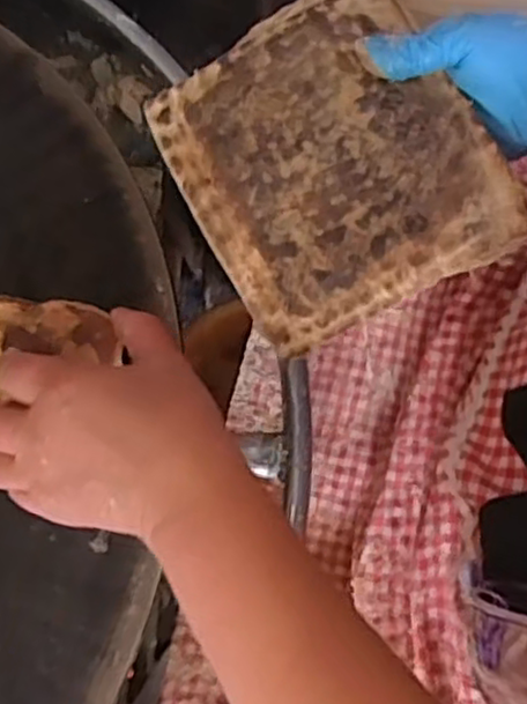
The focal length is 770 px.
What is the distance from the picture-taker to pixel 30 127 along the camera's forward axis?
448mm

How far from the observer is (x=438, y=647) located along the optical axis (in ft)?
1.380

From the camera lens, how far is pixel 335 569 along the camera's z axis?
54.2cm

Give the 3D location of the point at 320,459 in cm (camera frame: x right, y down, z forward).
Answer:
(3.9, 6.7, 54.4)

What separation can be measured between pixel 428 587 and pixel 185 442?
0.166 m

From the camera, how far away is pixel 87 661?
0.413 meters

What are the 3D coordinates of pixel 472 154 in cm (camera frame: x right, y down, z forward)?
(10.1, -9.7, 36.3)

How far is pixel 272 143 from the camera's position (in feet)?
1.203

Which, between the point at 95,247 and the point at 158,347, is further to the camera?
the point at 95,247

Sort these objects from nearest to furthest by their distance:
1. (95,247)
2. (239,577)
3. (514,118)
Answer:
(239,577), (514,118), (95,247)

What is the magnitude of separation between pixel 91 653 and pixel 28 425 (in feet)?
0.434

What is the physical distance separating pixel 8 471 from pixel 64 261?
0.127 m

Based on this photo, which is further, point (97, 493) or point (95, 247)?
point (95, 247)

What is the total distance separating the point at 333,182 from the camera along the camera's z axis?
36.1 cm

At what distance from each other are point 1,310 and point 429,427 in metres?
0.254

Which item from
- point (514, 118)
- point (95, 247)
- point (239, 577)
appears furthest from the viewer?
point (95, 247)

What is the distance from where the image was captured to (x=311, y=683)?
11.67 inches

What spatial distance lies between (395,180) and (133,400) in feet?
0.516

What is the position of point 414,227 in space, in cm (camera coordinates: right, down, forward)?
(7.1, -6.0, 35.6)

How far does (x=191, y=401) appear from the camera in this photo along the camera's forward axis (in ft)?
1.163

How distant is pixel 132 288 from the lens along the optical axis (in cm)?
43.4

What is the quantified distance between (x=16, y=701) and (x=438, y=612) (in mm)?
211
